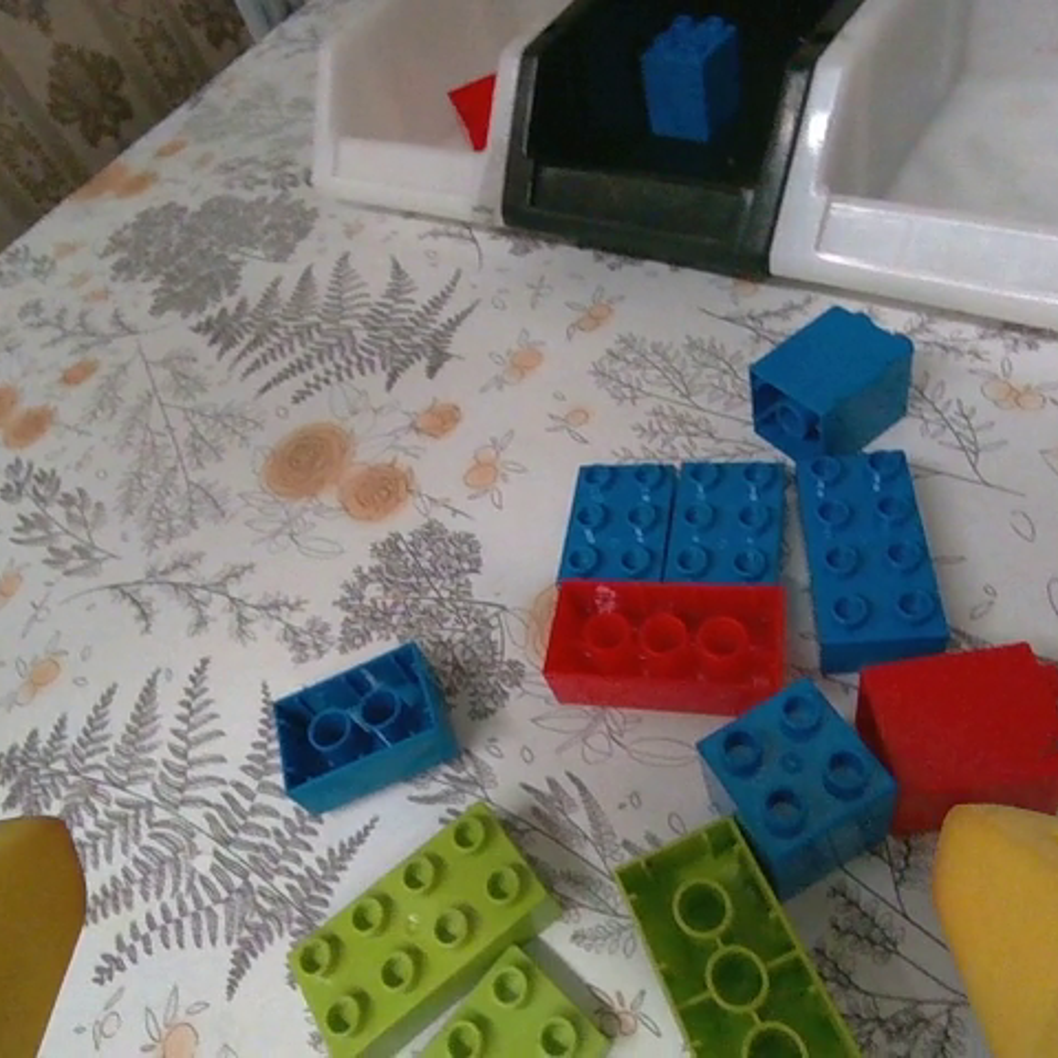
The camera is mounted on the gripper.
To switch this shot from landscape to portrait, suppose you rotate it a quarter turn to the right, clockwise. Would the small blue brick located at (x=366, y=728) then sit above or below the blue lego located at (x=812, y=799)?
Above.
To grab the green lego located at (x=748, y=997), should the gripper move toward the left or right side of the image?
Right.
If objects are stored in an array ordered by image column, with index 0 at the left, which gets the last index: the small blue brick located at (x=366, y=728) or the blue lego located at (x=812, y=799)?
The blue lego.
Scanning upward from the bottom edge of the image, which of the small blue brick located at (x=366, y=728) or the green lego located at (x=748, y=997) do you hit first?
The green lego.
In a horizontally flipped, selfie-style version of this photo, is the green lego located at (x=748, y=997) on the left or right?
Left.
